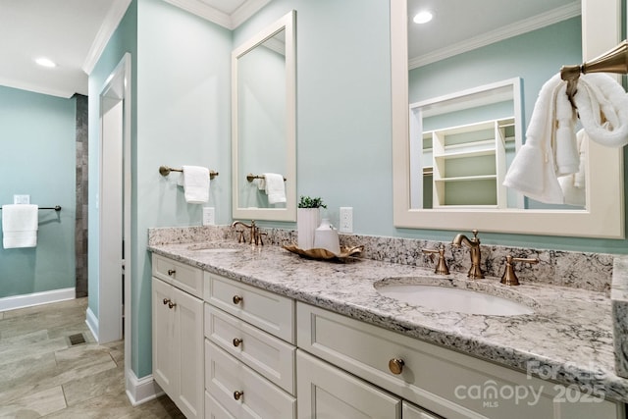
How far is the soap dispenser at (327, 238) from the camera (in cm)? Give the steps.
Edges: (327, 218), (327, 250)
Actual size: about 14.5 cm
Size in the image = 250 - 218 = 32 px
Focal length: about 300 px
Depth = focal length * actual size / size in the image = 300 * 14.5 / 32 = 135.9 cm
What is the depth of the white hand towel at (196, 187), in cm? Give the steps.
Edges: (196, 165), (196, 204)
Actual size: about 24.9 cm
Size in the image = 204 - 165 = 39 px
Depth = focal length * actual size / size in the image = 300 * 24.9 / 39 = 191.5 cm
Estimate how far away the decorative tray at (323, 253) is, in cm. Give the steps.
Edges: (282, 248), (363, 249)
Actual size: about 35.8 cm
Size in the image = sqrt((363 - 282)^2 + (249 - 248)^2) = 81 px
Depth = focal length * actual size / size in the image = 300 * 35.8 / 81 = 132.6 cm
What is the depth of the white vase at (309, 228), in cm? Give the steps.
Edges: (308, 208), (308, 249)
Actual size: about 20.0 cm
Size in the image = 249 - 208 = 41 px
Depth = focal length * actual size / size in the image = 300 * 20.0 / 41 = 146.3 cm
